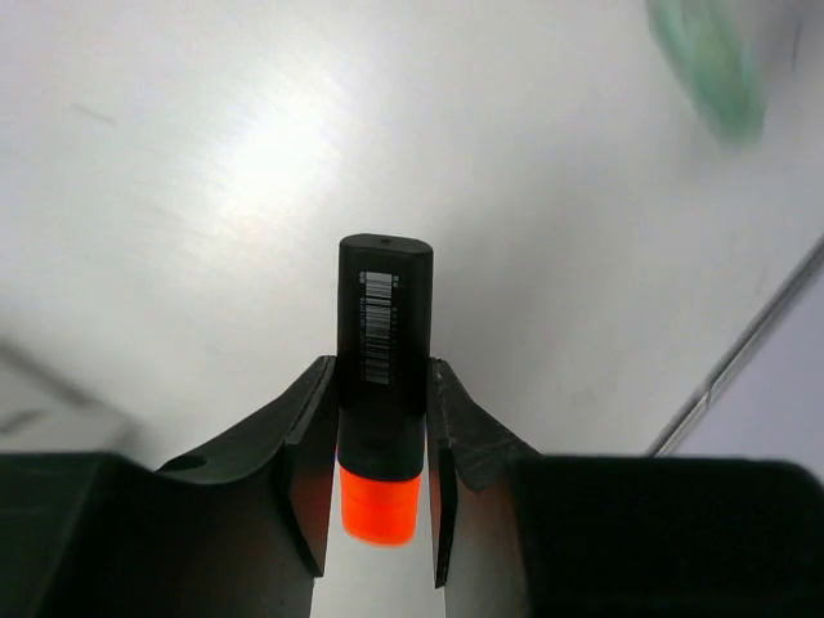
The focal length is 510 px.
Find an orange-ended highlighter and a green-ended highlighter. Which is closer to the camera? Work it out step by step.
Orange-ended highlighter: at (384, 280), depth ≈ 12.9 cm
Green-ended highlighter: at (697, 35), depth ≈ 23.1 cm
Compare the depths: 12.9 < 23.1
Answer: orange-ended highlighter
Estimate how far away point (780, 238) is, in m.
0.265
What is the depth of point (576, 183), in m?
0.252
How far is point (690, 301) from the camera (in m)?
0.269
